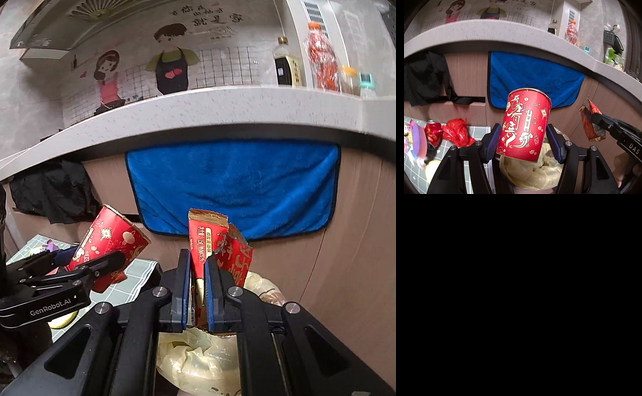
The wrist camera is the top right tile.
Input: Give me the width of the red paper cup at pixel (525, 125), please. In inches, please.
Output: 2.0 in
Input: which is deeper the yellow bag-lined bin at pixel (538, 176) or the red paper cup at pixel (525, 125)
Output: The yellow bag-lined bin
